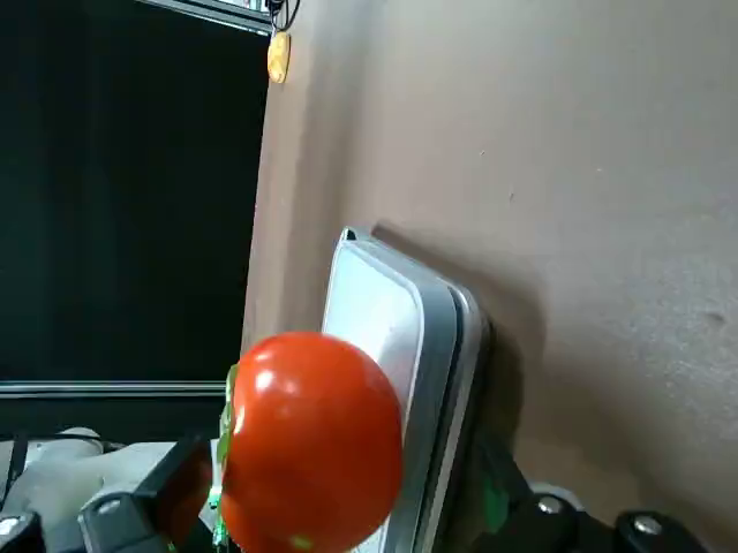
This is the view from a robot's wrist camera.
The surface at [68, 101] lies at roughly 110.8 centimeters from the camera.
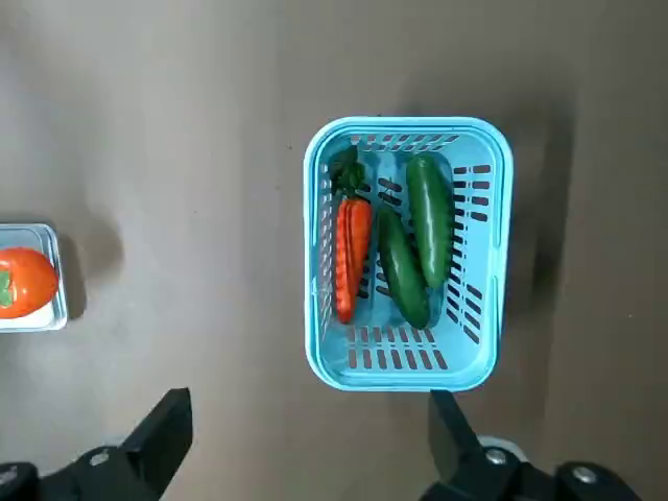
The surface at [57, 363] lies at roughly 58.6 centimeters from the camera.
